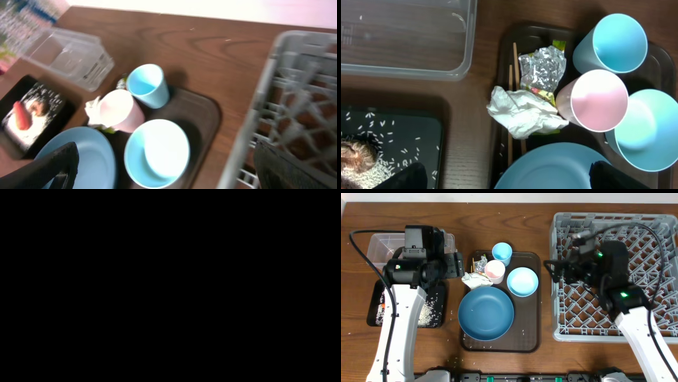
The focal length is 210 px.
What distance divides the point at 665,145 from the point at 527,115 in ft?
0.755

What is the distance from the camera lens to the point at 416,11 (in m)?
0.317

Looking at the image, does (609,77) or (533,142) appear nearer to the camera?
(609,77)

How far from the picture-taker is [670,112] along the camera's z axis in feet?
1.047

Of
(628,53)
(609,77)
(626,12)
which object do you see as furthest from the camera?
(626,12)

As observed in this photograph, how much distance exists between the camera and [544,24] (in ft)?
1.122

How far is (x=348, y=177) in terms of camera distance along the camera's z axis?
0.279m

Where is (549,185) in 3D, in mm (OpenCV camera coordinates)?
(61, 141, 314)

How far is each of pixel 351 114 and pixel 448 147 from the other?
0.475 ft

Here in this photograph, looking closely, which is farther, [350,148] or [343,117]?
[343,117]

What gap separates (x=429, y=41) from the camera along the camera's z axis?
315 mm

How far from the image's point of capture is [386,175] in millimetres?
289

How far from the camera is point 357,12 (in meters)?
0.305

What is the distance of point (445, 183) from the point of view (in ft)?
0.987

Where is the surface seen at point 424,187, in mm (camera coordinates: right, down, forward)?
(-39, 43, 94)

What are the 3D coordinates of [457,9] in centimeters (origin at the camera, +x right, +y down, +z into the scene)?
(-8.1, -13.4, 32.6)

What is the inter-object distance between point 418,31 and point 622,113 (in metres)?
0.308

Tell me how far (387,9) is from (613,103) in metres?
0.350

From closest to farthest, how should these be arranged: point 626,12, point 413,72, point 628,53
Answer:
point 628,53
point 413,72
point 626,12

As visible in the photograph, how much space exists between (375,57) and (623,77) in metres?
0.394

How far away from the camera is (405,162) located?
0.963ft

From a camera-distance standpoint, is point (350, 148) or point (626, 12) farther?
point (626, 12)

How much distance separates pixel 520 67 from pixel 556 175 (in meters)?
0.178
